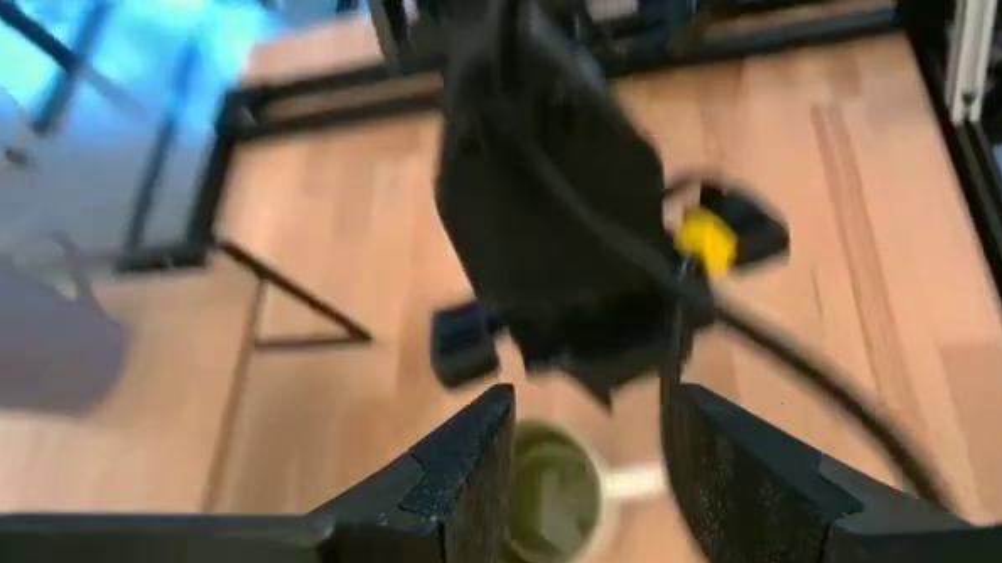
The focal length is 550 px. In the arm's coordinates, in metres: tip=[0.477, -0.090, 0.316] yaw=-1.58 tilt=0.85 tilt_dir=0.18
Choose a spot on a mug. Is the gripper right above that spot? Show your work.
Mug: at (547, 496)
Spot straight below the gripper: (656, 538)
Error right in the picture ≈ -0.072 m
Error up in the picture ≈ 0.027 m
Picture right, in the arm's axes = (cos(yaw), sin(yaw)) = (cos(-1.58), sin(-1.58)) = (-0.009, -1.000)
Picture up, in the arm's axes = (-sin(yaw), cos(yaw)) = (1.000, -0.009)
Move = error right × picture right + error up × picture up = -0.072 × (-0.009, -1.000) + 0.027 × (1.000, -0.009) = (0.028, 0.072) m
New position = tip + move = (0.477, -0.090) + (0.028, 0.072) = (0.505, -0.018) m
Distance to move = √(0.028² + 0.072²) = 0.077 m
Lined up (within 0.02 m)? 0.077 ≥ 0.02, so no
